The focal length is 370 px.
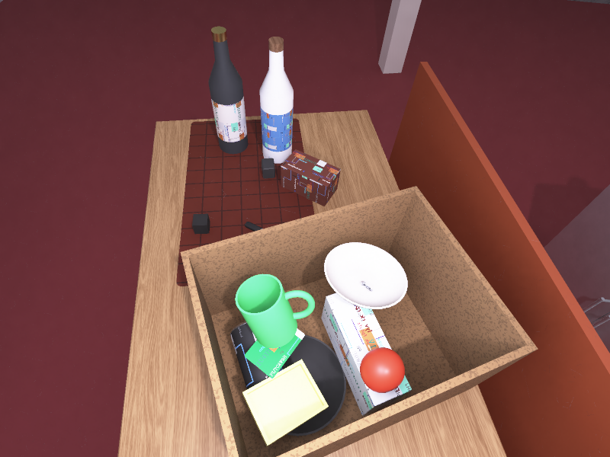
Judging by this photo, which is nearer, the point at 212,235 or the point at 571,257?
the point at 212,235

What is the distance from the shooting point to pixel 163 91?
2.377m

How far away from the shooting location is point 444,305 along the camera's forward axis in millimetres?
644

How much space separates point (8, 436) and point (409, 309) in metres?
1.391

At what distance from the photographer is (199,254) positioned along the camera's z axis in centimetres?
54.7

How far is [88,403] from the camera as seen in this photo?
131.0 centimetres

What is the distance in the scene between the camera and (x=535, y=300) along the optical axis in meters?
0.683

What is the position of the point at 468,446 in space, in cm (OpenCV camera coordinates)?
(26.6, 35.5, 60.9)

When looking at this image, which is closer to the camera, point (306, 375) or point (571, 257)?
point (306, 375)

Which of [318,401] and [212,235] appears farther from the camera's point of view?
[212,235]

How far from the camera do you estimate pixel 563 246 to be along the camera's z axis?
4.660 feet

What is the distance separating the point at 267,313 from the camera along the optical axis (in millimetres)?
493

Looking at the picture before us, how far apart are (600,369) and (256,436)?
53.7 cm

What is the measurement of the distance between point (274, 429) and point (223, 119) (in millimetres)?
673

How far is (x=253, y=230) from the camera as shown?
2.728ft

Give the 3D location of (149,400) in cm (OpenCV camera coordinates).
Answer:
(-25.9, 28.7, 62.5)

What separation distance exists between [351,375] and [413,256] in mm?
249

